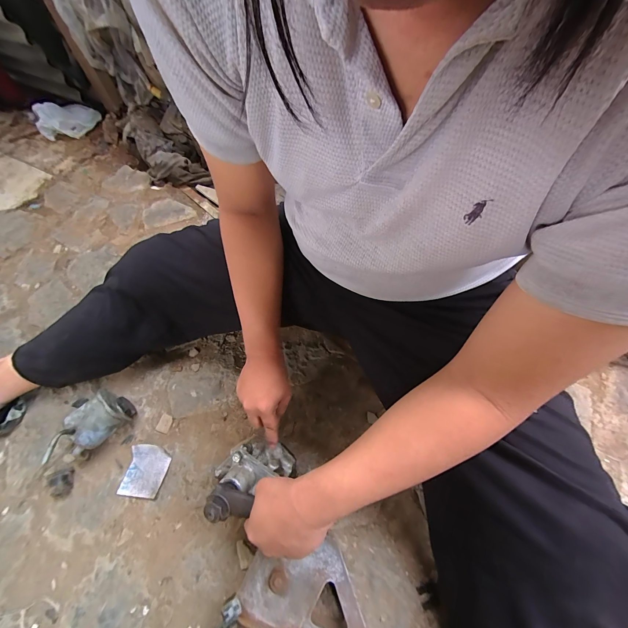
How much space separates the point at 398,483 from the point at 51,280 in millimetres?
1017

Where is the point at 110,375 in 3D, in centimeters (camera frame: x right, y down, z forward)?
(-49.2, 14.9, 68.6)

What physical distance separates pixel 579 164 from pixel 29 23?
4.895ft

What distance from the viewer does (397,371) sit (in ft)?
1.359

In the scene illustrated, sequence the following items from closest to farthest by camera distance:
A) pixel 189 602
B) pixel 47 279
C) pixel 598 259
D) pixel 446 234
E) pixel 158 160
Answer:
pixel 598 259 → pixel 446 234 → pixel 189 602 → pixel 47 279 → pixel 158 160

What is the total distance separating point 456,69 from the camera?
156 millimetres

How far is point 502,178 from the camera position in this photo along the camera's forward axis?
202 mm

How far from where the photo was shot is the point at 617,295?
192mm

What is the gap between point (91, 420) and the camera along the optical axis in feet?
1.826

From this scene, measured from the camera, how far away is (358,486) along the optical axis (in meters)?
0.312

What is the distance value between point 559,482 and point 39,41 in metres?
1.663

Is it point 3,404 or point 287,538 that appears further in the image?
point 3,404

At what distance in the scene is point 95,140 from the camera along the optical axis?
3.499 ft

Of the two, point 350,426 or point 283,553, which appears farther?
point 350,426

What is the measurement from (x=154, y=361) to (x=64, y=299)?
0.338m

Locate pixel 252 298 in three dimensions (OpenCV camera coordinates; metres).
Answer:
(-0.101, -0.026, 0.464)

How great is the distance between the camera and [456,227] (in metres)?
0.248

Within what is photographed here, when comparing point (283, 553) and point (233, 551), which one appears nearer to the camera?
point (283, 553)

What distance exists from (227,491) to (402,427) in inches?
11.28

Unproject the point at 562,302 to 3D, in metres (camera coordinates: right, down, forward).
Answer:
(0.188, -0.008, 0.215)

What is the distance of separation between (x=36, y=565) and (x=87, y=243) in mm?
783

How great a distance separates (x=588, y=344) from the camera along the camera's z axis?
21.7 centimetres

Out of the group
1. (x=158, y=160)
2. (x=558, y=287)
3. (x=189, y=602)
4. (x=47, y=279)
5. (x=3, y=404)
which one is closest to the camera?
(x=558, y=287)
